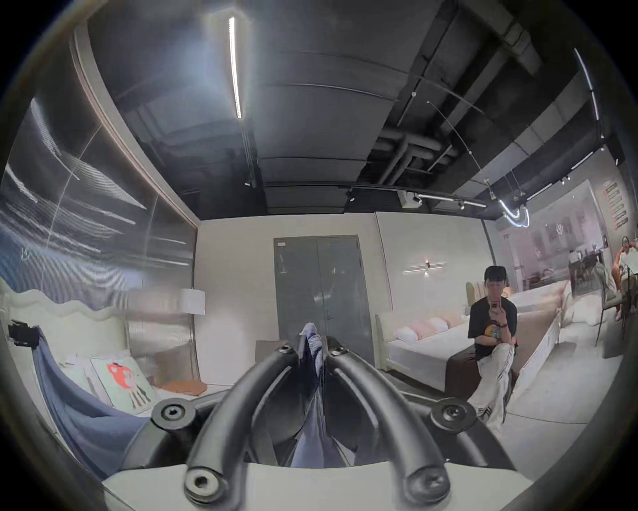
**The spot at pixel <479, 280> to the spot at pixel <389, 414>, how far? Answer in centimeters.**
507 centimeters

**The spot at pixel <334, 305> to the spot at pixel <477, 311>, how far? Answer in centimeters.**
204 centimeters

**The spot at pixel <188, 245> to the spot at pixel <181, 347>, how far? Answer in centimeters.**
157 centimeters

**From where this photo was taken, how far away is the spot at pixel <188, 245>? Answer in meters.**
2.56 meters

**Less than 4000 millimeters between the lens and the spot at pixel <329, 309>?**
yes

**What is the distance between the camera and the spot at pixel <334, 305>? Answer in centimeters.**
285 centimeters

